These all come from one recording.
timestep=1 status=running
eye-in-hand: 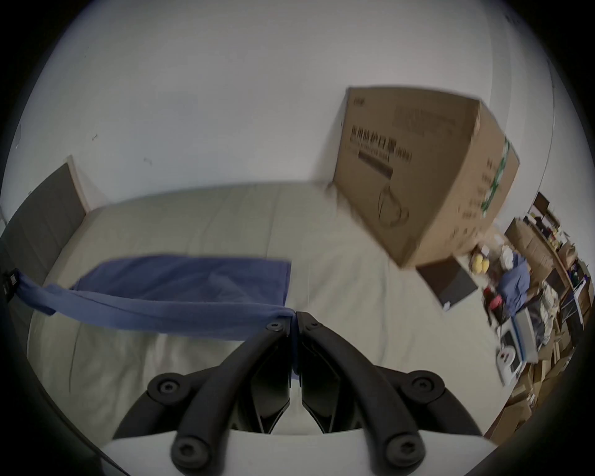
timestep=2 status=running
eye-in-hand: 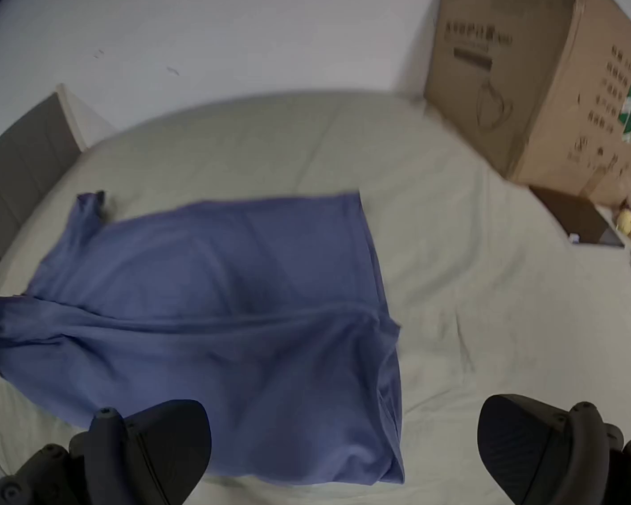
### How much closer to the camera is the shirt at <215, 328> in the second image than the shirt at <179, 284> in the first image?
4.2 inches

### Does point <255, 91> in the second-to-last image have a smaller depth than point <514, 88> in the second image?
nope

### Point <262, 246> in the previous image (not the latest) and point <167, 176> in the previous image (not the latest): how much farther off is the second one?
~7.3 inches

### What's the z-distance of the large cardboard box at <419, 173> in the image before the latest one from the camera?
~14.1 inches

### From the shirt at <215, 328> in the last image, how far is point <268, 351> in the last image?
~2.3 inches

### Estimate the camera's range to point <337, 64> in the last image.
~28.4 inches

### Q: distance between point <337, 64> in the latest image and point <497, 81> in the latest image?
~21.2 inches

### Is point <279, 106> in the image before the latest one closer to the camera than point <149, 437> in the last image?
nope

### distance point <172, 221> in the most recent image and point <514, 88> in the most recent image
~25.2 inches

